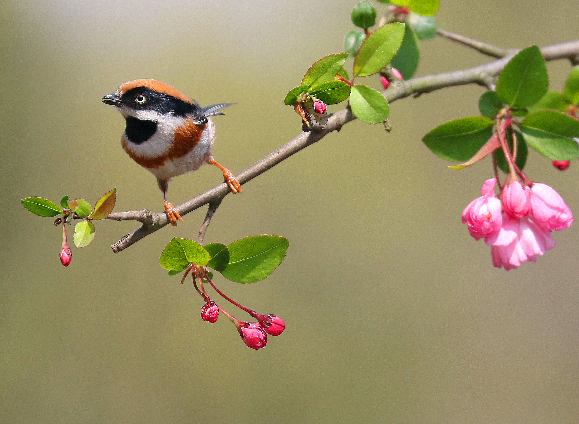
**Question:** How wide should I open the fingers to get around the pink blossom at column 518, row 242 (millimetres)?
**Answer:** 20 mm

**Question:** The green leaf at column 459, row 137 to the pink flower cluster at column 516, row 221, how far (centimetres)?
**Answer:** 3.3 cm

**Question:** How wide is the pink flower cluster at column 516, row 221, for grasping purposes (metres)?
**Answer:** 0.034 m

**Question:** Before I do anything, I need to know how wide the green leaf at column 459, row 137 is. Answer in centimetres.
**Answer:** 1.3 cm

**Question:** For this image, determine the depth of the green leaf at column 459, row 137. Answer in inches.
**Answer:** 7.2 in

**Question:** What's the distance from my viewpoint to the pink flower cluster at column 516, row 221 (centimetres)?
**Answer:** 18.1 cm

